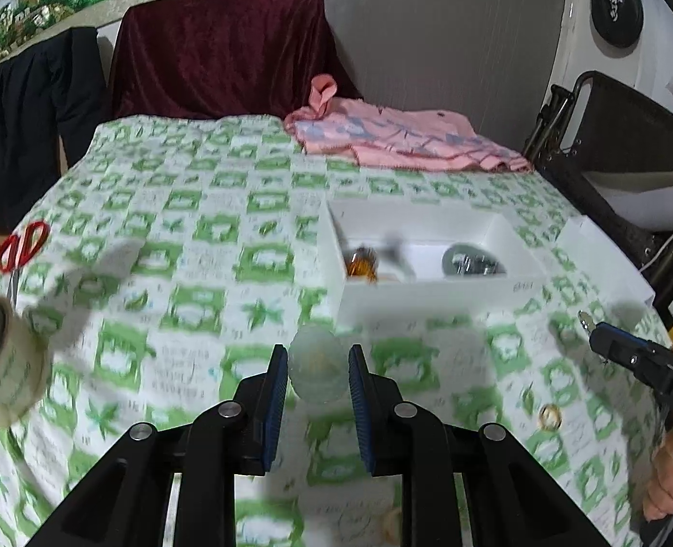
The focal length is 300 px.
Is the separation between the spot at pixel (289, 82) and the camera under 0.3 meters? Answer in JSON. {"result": false}
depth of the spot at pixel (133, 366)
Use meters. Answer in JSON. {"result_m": 0.146}
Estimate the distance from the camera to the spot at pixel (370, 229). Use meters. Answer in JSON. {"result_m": 0.263}
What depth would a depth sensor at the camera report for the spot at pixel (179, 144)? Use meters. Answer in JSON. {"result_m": 0.392}
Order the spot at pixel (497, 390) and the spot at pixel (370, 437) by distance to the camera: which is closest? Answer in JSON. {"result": "spot at pixel (370, 437)"}
